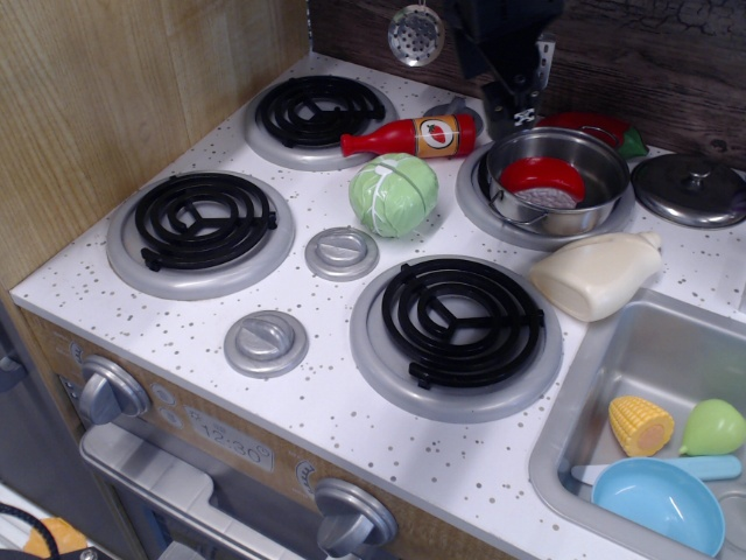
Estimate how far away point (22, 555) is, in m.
0.270
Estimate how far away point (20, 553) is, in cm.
27.1
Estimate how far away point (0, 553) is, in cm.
27.1
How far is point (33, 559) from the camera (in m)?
0.269
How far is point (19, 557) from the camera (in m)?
0.270
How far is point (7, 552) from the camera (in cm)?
27.1
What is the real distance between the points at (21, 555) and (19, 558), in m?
0.001
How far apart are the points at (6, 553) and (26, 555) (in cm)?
0.8
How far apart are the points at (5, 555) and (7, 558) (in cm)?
0.1
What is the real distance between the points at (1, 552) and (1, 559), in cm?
0.3
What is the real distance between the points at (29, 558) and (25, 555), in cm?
0.2
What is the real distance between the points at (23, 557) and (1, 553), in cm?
0.9
